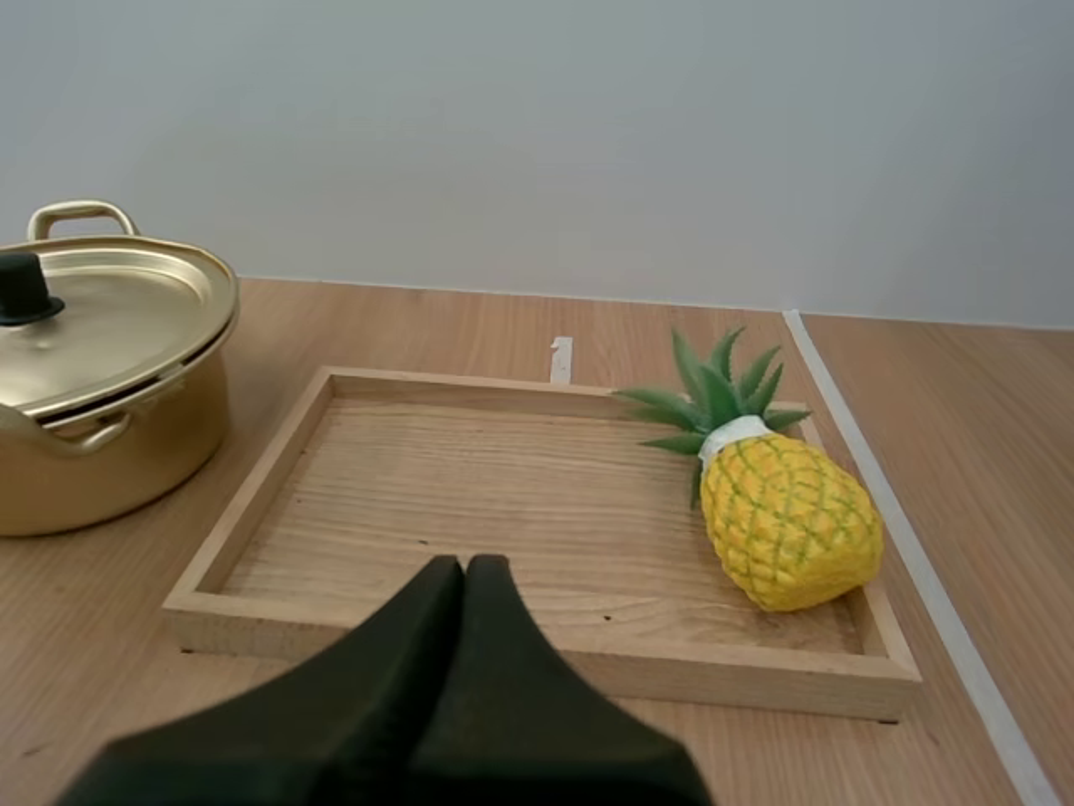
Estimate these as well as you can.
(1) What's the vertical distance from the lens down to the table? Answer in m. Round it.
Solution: 0.22
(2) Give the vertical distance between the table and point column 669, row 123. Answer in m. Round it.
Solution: 0.12
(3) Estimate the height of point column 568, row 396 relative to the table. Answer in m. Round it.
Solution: 0.02
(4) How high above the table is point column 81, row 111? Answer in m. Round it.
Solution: 0.11
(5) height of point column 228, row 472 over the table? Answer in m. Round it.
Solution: 0.00
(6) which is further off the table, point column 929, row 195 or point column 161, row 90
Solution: point column 161, row 90
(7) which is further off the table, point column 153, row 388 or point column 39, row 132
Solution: point column 39, row 132
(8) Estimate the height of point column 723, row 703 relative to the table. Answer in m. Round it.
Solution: 0.00
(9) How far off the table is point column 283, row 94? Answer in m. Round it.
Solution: 0.13
